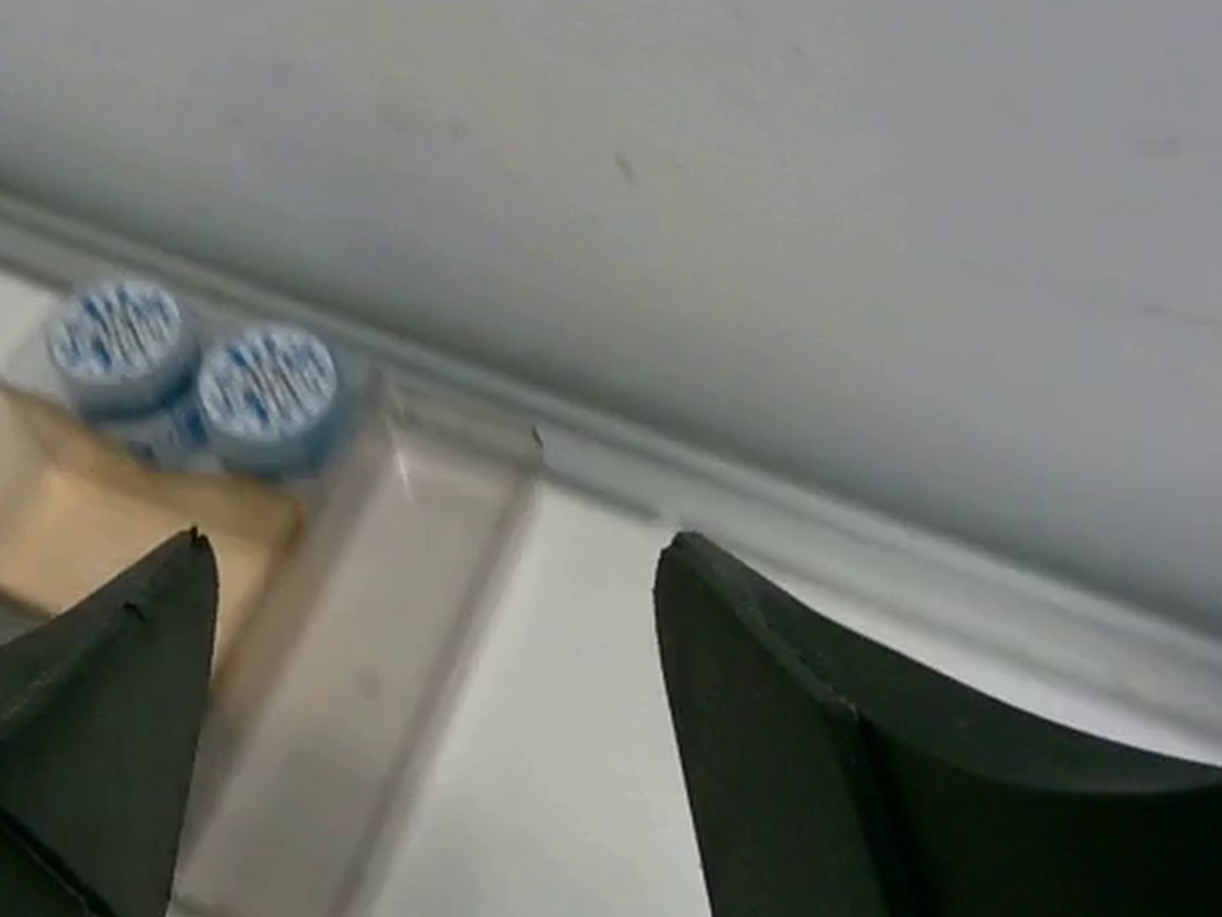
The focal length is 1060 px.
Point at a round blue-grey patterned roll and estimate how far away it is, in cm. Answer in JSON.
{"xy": [124, 346], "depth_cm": 46.3}
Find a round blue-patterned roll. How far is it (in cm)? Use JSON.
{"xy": [271, 399], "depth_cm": 44.4}
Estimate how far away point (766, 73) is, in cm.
35.4
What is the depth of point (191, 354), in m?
0.48
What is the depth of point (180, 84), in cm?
51.4
